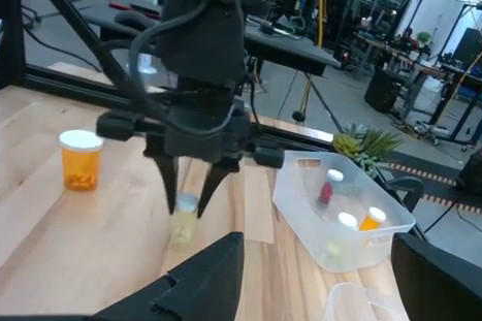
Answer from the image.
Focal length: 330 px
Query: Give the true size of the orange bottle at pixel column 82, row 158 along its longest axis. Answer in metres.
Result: Roughly 0.076 metres at its longest.
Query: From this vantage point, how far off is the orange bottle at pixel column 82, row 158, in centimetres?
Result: About 39.6 centimetres from the camera.
